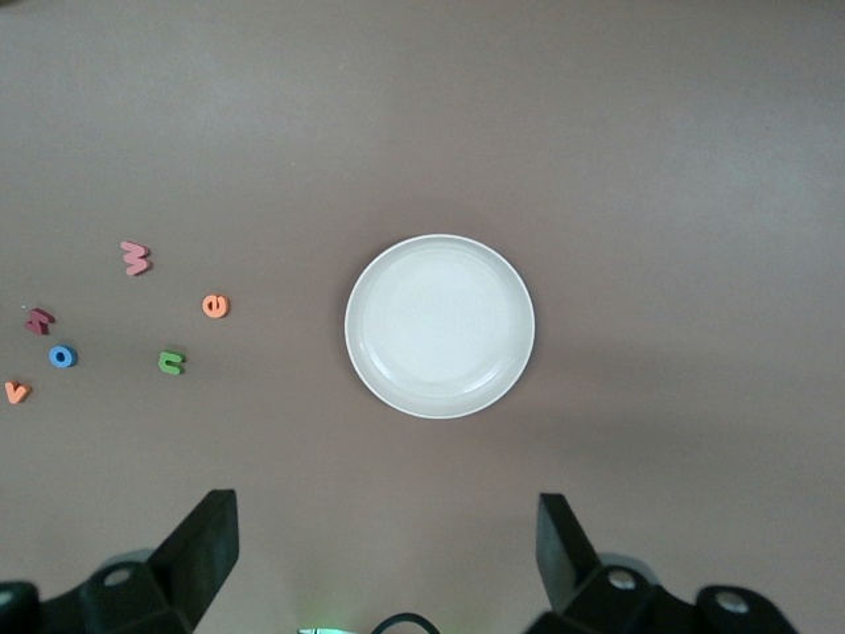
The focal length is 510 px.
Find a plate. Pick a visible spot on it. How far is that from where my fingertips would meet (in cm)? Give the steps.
Where the fingertips would meet: at (392, 505), depth: about 16.4 cm
Plate: at (439, 309), depth: about 55.0 cm
Forward = object depth - fingertip depth = 55.0 - 16.4 = 38.6 cm
Right of the fingertips: about 2.5 cm
Down from the fingertips: about -7.0 cm
Distance = sqrt(forward^2 + right^2 + down^2) = sqrt(38.6^2 + 2.5^2 + (-7.0)^2) = 39.3 cm
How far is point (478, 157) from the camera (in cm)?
51.8
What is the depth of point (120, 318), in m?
0.56
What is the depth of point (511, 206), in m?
0.53
